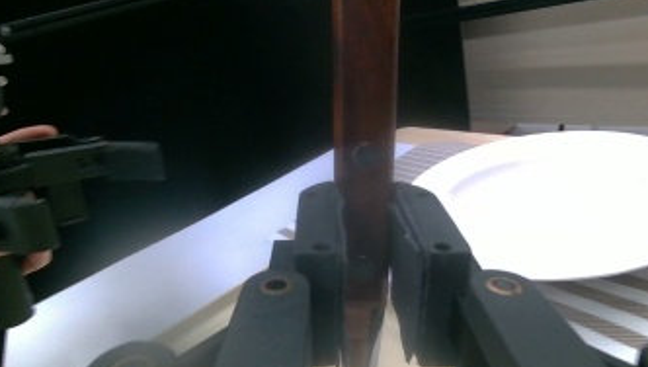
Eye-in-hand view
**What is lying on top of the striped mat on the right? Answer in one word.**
Plate

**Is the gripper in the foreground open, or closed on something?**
Closed on a brown object

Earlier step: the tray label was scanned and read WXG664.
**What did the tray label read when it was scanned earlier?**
The tray label read WXG664.

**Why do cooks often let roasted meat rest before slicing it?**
Resting helps the meat keep more of its juices when it is cut.

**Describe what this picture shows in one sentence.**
A dark gripper holds a brown, wood-like piece with round rivets upright, with a white plate on a striped mat to the right and part of another dark device with someone's fingers at the left.

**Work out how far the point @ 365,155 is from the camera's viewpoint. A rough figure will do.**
Approx. 86 mm

